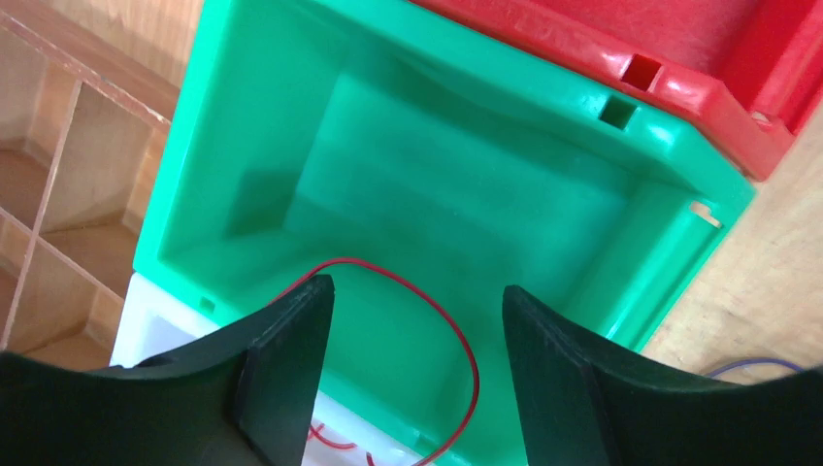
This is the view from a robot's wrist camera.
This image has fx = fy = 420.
Q: Suppose the picture is shown in a mirror. Does the glossy red bin at pixel (x=718, y=58) then appear on the right? Answer in JSON.
A: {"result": "no"}
Q: Which image half, left or right, should the arm drop a lid in so it shares a side with the part of the glossy red bin at pixel (x=718, y=58)? Answer in JSON.
A: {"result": "right"}
